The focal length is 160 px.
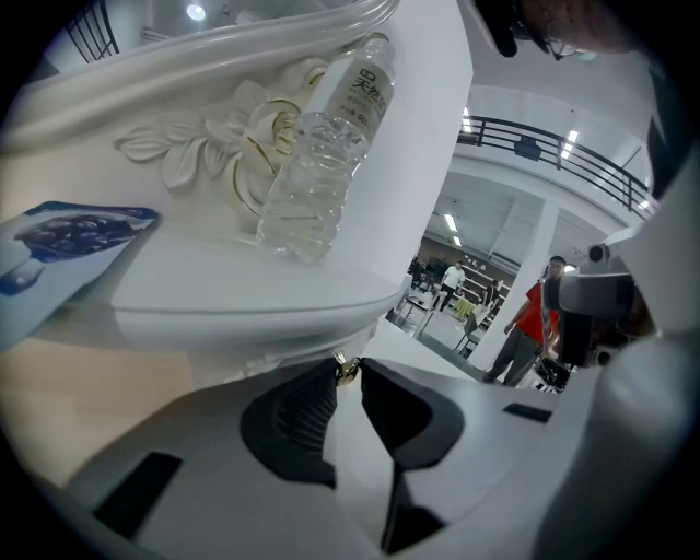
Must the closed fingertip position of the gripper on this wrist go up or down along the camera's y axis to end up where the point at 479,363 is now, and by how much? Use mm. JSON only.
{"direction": "down", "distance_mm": 1178}

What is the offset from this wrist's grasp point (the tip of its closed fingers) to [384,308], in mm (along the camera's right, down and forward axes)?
(18, -31, 11)

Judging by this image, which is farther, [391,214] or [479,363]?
[479,363]

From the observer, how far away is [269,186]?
13.0 cm

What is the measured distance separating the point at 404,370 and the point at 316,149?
5.81 inches

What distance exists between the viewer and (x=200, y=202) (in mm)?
104

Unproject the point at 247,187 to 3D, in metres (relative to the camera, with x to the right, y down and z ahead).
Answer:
(-0.090, -0.081, 0.123)

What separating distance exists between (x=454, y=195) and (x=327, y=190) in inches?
152.88

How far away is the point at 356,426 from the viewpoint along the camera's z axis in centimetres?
12.6

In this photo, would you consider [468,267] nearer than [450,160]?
No

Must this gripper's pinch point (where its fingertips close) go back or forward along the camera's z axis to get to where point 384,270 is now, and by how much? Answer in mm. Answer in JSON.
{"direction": "forward", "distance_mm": 411}

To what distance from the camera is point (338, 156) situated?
3.99 inches

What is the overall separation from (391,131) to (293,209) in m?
0.320

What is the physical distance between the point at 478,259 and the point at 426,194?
4.202 meters

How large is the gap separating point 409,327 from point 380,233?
93.08 inches

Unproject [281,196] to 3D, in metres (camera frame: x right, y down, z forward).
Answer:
(-0.050, -0.061, 0.110)

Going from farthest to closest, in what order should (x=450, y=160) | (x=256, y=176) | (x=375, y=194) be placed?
(x=450, y=160) > (x=375, y=194) > (x=256, y=176)

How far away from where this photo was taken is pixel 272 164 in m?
0.118

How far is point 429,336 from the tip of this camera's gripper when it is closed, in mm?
2790

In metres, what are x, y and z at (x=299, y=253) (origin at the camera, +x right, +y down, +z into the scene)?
(-0.039, -0.020, 0.124)

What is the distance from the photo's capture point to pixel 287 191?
108 mm

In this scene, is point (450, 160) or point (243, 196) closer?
point (243, 196)

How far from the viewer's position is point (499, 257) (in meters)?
3.241

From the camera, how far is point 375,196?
0.328m

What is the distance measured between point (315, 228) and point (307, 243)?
0.044 feet

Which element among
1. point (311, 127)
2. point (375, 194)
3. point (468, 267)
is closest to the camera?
point (311, 127)

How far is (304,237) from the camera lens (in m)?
0.121
